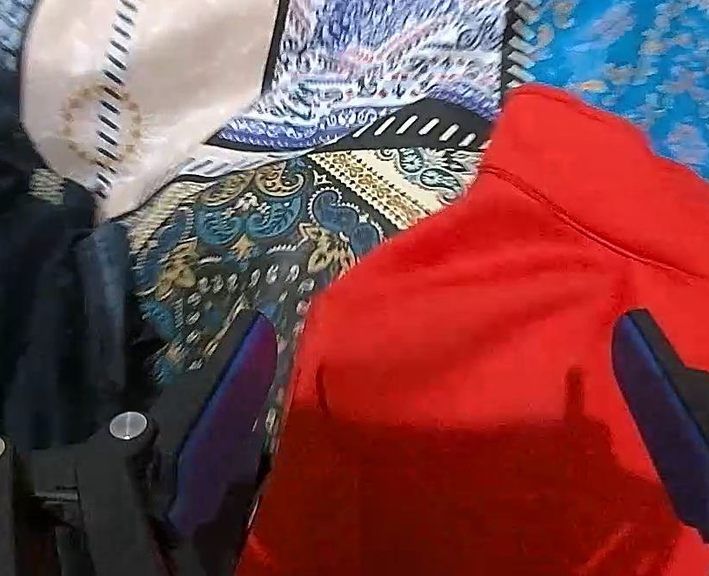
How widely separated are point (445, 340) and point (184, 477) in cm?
9.8

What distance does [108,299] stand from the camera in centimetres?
21.0

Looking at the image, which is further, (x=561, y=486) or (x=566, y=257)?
(x=566, y=257)

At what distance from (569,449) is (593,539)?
3.1 cm

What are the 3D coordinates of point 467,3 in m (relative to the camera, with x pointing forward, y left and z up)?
(0.293, -0.068, 0.177)

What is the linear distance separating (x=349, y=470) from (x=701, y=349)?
13.7cm

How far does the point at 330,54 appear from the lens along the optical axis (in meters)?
0.32

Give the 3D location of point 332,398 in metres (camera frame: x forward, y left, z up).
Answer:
(0.144, 0.006, -0.030)

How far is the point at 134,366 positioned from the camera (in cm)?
21.0

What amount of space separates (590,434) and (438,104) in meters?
0.17

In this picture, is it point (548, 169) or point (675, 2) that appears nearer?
point (548, 169)

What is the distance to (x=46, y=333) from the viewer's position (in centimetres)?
15.1

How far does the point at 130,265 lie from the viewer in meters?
0.24

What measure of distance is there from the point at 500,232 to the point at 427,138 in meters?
0.07

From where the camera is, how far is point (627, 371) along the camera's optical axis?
9.6 cm

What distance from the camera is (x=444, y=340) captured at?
0.16 m

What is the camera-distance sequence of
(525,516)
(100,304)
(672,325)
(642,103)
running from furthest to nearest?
(642,103), (100,304), (672,325), (525,516)

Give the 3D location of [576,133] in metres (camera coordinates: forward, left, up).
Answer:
(0.186, -0.086, 0.058)

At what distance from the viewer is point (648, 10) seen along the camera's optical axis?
0.874ft

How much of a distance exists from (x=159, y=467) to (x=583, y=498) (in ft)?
0.42

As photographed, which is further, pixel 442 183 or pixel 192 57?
pixel 192 57

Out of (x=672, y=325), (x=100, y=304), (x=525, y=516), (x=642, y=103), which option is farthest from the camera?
(x=642, y=103)

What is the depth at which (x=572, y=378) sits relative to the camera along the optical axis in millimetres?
163
